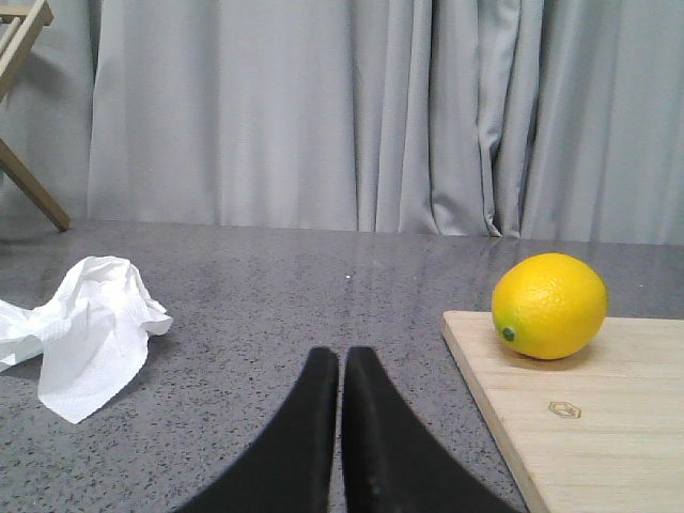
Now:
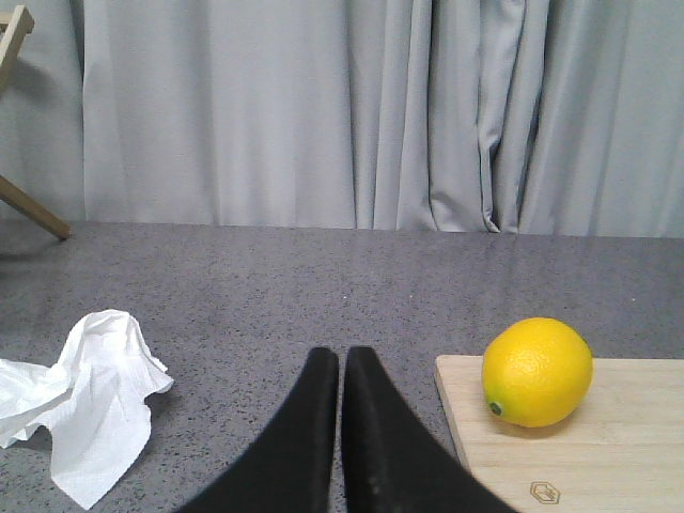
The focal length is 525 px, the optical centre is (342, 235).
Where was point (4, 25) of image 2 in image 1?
[23, 16]
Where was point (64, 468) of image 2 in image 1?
[53, 391]
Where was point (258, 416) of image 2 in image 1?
[259, 358]
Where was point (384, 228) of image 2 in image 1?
[386, 230]
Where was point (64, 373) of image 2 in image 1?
[59, 307]
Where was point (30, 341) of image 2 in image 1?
[24, 299]
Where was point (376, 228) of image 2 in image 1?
[378, 230]
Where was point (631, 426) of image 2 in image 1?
[650, 365]
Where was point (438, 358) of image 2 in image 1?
[446, 313]
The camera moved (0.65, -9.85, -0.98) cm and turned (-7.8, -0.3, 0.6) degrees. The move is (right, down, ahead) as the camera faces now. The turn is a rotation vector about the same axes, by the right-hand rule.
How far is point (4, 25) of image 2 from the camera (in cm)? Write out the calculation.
Same point in image 1: (23, 16)
Lens distortion: small
Corrected for the turn = (23, 16) rotated by (7.8, 0.3, -0.6) degrees = (2, -69)
Disparity in y = -69 - 25 = -94 px
Pixels from centre = -69 - 235 = -304 px
Depth = (focal length * move down - pixels from centre * move ahead) / disparity = (525 * (-9.85) - (-304) * (-0.98)) / (-94) = (-5171.25 - 297.92) / (-94) = -5469.17 / (-94) = 58.2 cm
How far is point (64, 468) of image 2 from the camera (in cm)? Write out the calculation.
Same point in image 1: (53, 391)
Lens distortion: small
Corrected for the turn = (53, 391) rotated by (7.8, 0.3, -0.6) degrees = (67, 318)
Disparity in y = 318 - 468 = -150 px
Pixels from centre = 318 - 235 = 83 px
Depth = (focal length * move down - pixels from centre * move ahead) / disparity = (525 * (-9.85) - 83 * (-0.98)) / (-150) = (-5171.25 - (-81.34)) / (-150) = -5089.91 / (-150) = 33.9 cm
